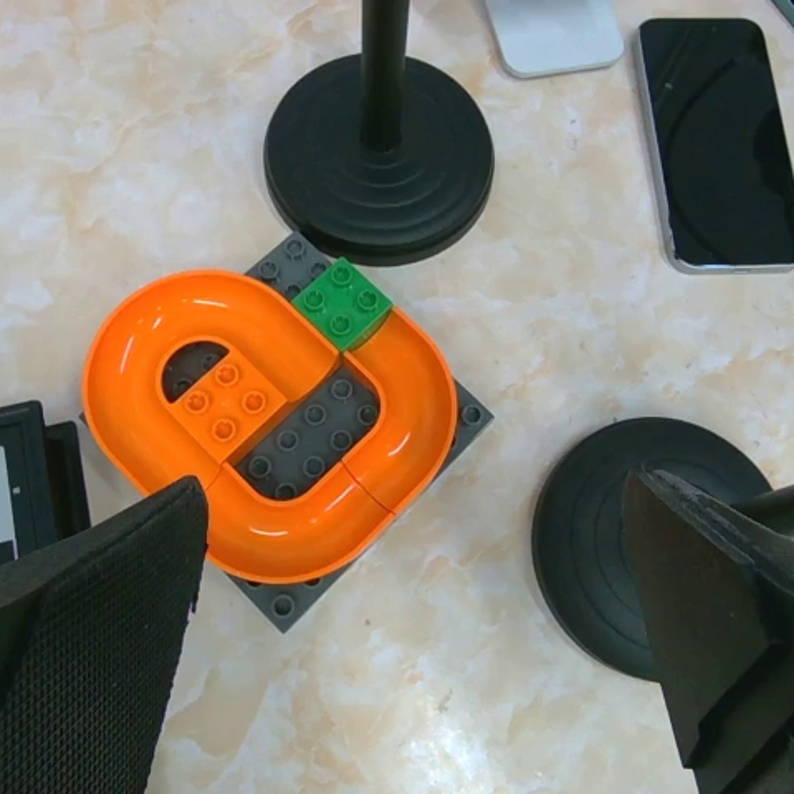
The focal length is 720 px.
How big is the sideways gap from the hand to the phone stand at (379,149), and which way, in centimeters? left 2.1 centimeters
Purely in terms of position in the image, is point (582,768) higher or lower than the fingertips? lower
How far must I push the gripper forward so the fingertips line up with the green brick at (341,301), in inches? 5.8 inches
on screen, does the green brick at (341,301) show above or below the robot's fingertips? above
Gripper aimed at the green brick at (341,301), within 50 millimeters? no
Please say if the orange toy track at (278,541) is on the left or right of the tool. left
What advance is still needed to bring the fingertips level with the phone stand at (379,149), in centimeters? 22.4 centimeters
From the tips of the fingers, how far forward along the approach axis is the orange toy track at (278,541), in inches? 2.2 inches
